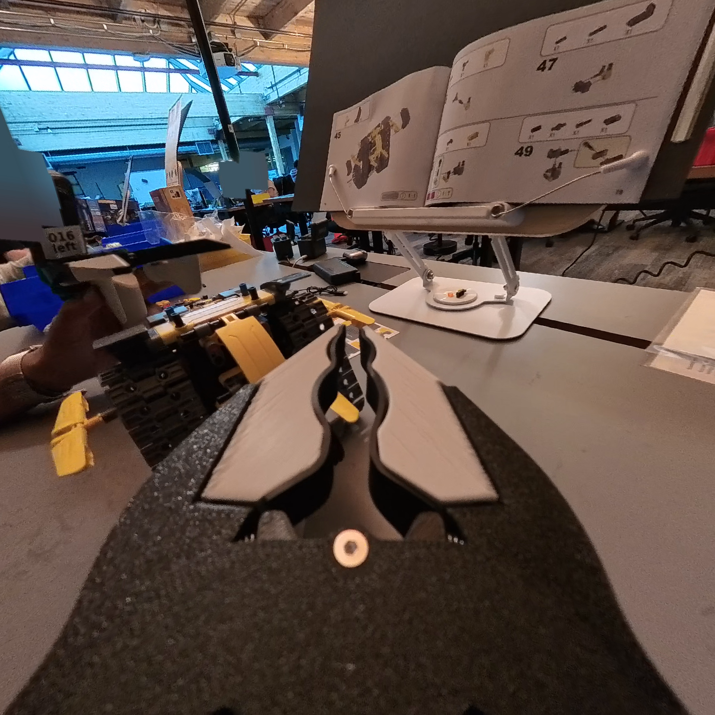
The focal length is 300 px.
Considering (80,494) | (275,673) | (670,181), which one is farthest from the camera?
(80,494)

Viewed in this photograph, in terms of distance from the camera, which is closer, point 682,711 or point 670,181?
point 682,711

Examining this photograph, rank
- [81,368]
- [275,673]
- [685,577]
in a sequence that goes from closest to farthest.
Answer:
[275,673] < [685,577] < [81,368]

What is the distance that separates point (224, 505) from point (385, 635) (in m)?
0.039

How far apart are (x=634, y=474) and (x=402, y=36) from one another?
45.7 cm

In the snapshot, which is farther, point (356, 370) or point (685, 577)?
point (356, 370)

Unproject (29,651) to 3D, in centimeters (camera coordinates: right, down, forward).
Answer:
(-17.0, 15.2, 15.5)

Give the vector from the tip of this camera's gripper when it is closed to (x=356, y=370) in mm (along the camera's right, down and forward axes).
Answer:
(-1, 29, 180)

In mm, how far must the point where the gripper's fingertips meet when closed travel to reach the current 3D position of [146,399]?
124

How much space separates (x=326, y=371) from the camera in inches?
3.98

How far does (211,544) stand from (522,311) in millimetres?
424

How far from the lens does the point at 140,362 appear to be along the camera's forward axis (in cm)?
17.3

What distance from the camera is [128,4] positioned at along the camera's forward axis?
159.03 inches

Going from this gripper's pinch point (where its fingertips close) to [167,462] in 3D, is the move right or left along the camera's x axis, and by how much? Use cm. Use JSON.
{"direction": "left", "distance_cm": 4.5}

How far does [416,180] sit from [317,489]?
0.344m

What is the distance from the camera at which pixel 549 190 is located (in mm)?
240

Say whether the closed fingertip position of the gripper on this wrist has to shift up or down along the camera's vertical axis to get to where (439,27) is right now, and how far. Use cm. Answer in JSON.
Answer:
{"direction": "up", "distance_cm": 30.5}

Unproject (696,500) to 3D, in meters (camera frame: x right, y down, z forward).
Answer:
(0.196, 0.083, 0.174)

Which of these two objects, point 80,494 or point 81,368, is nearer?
point 80,494

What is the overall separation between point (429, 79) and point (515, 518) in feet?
1.295

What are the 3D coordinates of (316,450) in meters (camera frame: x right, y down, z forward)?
(-0.010, 0.023, 0.074)

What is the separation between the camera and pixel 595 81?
215mm

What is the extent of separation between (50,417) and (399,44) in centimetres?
56.0

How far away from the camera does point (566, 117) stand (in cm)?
22.7

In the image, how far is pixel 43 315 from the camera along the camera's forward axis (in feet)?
1.794

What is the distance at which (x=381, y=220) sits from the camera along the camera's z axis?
1.185 ft

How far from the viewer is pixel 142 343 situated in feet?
0.555
